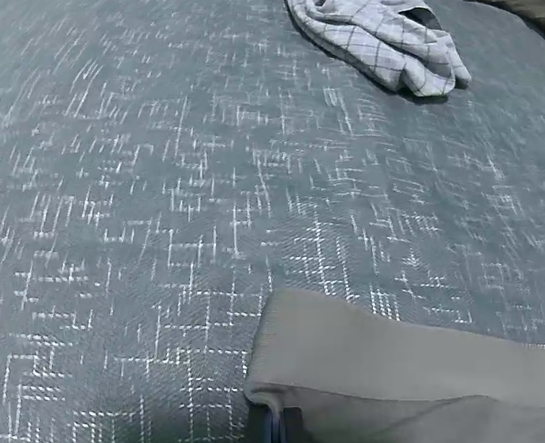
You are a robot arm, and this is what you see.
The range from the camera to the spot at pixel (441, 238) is 18.8 centimetres.
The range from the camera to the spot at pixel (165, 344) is 12.7 centimetres.
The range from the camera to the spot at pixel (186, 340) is 12.9 centimetres.
